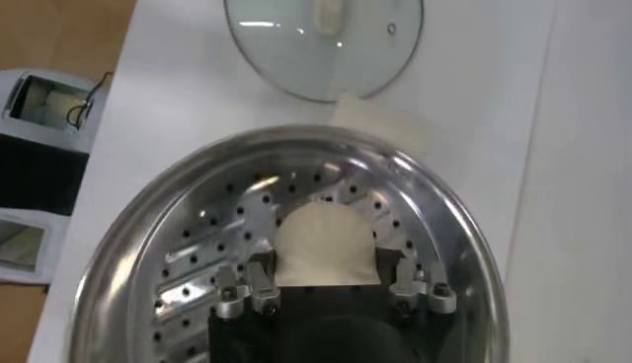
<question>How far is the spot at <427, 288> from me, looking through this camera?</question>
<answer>Roughly 0.163 m.</answer>
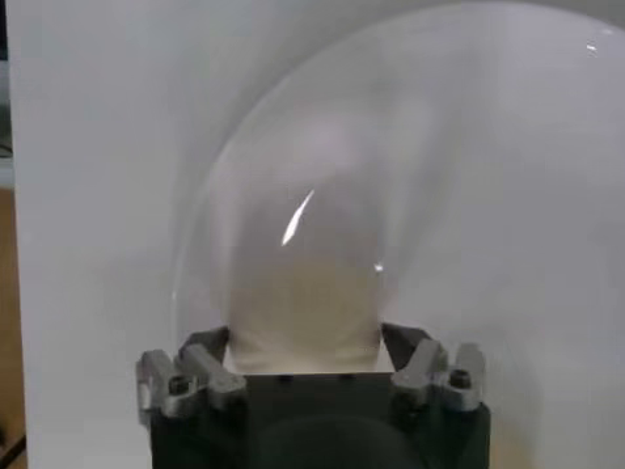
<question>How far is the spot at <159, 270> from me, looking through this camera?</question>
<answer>Roughly 0.251 m.</answer>
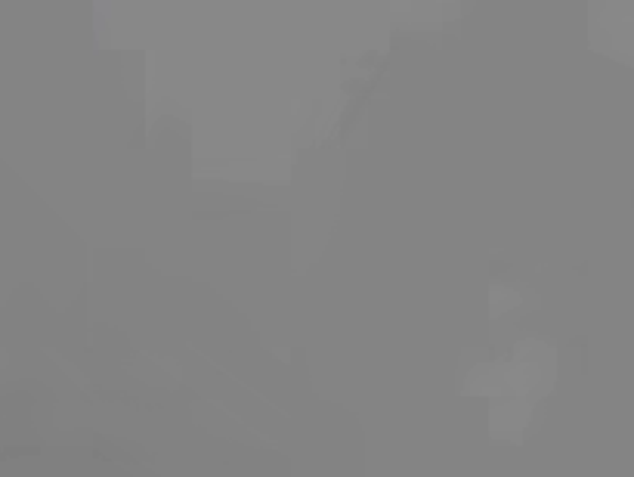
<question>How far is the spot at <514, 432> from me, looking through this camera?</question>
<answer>Roughly 0.629 m.</answer>
